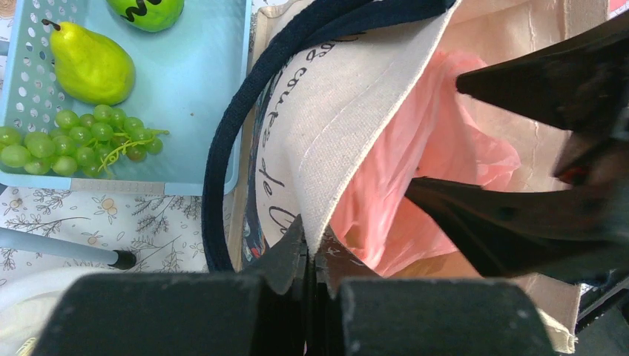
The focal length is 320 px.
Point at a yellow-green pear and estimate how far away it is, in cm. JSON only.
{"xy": [91, 66], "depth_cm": 30.8}
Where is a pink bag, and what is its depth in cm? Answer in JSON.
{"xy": [415, 148], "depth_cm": 21.5}
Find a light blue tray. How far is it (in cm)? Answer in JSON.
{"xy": [200, 89], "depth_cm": 38.4}
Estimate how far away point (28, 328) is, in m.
0.266
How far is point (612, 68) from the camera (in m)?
0.162
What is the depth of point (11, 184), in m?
0.271
